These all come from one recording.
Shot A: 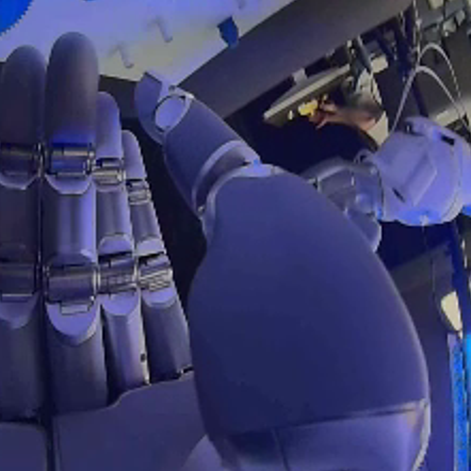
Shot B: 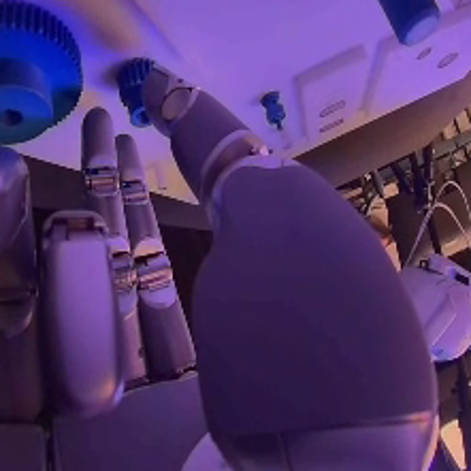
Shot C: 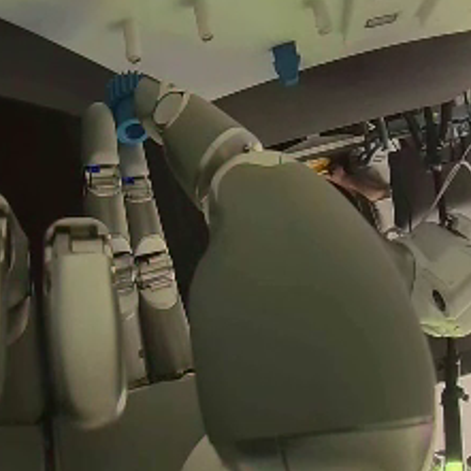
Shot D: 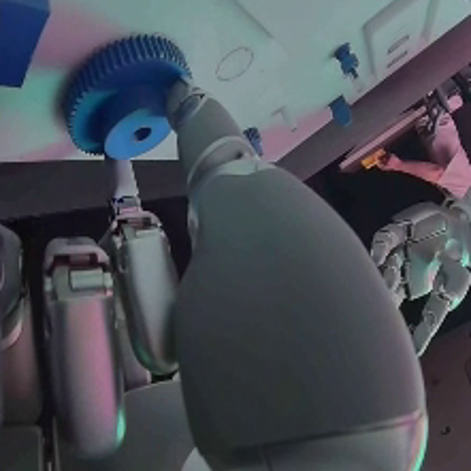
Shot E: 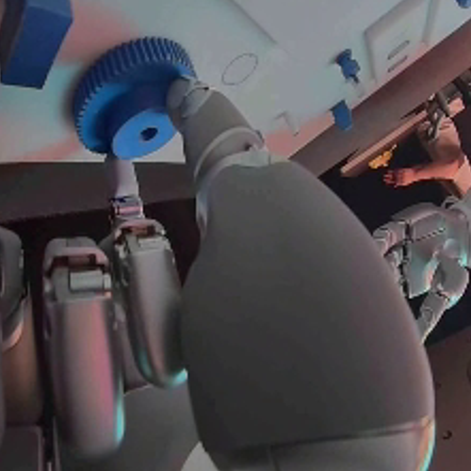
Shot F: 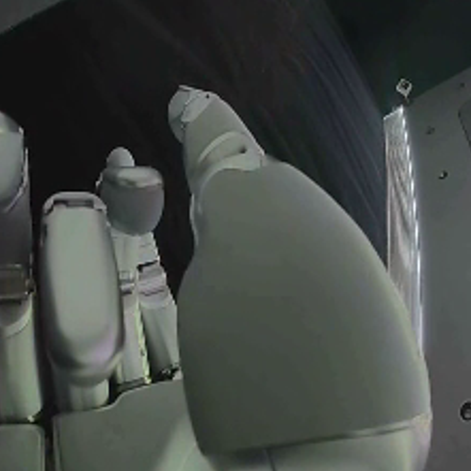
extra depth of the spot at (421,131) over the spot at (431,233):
67.7cm
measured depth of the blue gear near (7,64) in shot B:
7.0cm
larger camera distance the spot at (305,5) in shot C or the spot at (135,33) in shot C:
the spot at (305,5) in shot C
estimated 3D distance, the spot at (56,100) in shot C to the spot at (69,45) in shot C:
8.9cm
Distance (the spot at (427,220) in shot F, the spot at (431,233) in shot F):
11.8cm
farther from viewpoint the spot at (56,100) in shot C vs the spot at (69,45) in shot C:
the spot at (56,100) in shot C
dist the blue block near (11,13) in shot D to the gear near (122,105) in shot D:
6.3cm
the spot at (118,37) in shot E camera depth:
9.0cm
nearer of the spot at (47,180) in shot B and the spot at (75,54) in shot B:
the spot at (75,54) in shot B
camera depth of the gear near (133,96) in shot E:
10.5cm
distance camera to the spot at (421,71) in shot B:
21.2cm
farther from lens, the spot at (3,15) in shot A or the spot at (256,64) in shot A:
the spot at (256,64) in shot A
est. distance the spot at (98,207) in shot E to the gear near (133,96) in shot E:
15.5cm
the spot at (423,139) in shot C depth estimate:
73.2cm
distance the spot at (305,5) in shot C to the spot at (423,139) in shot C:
77.5cm
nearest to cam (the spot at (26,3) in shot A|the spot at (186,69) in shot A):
the spot at (26,3) in shot A
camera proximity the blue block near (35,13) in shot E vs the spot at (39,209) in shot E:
the blue block near (35,13) in shot E
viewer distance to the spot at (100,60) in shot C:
15.9cm
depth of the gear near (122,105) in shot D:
10.1cm
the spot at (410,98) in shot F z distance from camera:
280.4cm
